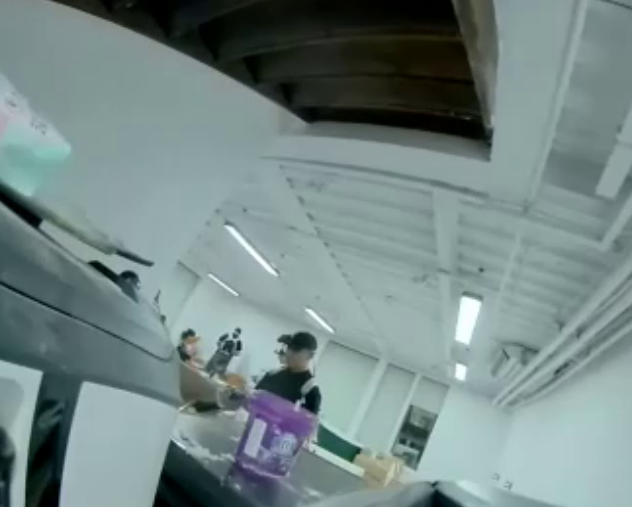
### What's the depth to the spot at pixel <552, 212>?
143 centimetres

### dist the spot at pixel <445, 320> to the spot at pixel <570, 206>?
211 centimetres

### is the spot at pixel <458, 284> closer than 430 centimetres to the camera
Reply YES or NO.
YES

### How much distance lies between the spot at pixel <552, 212> and the spot at pixel <177, 376>, point to point?
193 centimetres

